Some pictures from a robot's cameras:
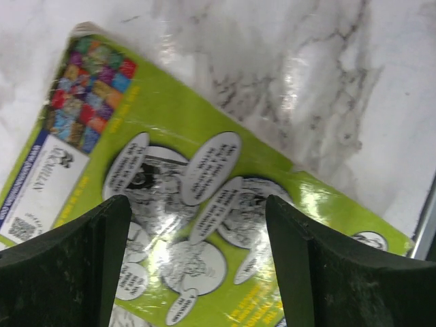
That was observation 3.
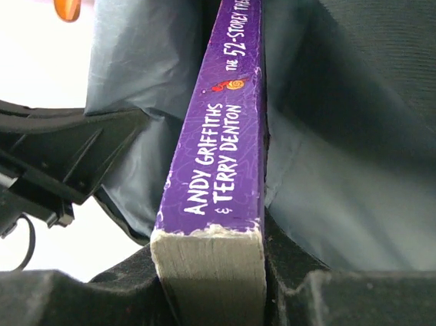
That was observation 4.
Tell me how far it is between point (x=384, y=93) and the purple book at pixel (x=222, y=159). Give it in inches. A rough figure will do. 7
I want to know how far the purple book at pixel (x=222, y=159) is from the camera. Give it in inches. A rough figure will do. 3
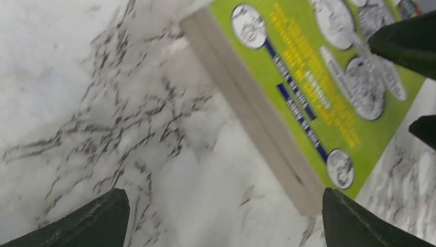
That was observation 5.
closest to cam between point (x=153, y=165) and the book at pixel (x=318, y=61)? point (x=153, y=165)
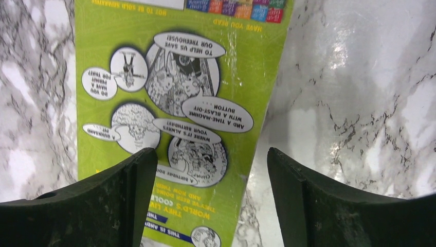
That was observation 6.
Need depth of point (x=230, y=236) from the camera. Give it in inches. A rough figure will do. 6
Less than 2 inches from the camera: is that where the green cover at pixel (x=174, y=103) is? No.
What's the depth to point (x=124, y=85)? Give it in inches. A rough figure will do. 6
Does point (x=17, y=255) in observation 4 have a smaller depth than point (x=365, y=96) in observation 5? No.
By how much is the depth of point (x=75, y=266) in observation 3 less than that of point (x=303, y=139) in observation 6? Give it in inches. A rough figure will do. 3
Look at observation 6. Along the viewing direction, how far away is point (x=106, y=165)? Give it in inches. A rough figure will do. 7
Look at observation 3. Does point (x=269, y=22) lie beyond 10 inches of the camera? No.
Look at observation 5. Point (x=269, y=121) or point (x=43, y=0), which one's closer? point (x=43, y=0)
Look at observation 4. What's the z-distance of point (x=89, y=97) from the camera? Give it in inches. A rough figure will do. 10
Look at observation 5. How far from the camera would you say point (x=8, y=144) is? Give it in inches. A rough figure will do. 6
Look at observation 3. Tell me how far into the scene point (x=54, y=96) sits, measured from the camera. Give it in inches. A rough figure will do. 5
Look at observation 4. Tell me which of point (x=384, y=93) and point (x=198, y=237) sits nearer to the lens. point (x=198, y=237)
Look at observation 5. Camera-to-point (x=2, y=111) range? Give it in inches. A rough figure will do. 6
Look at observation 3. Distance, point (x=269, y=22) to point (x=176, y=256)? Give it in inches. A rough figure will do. 5
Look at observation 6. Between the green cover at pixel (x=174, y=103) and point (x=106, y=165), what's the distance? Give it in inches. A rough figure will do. 3
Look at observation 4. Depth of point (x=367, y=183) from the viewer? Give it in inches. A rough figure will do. 10
